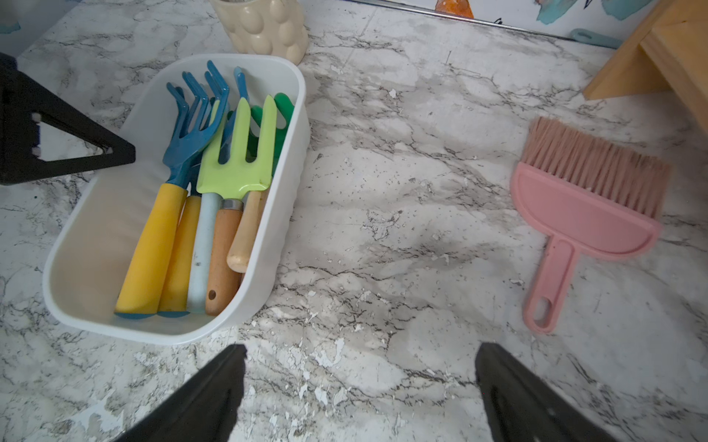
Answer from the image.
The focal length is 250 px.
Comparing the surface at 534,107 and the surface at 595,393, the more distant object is the surface at 534,107.
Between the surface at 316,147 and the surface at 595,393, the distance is 31.0 centimeters.
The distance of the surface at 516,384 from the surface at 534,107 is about 30.2 centimeters.
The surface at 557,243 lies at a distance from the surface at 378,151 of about 18.5 centimeters.
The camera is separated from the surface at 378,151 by 27.2 centimeters.
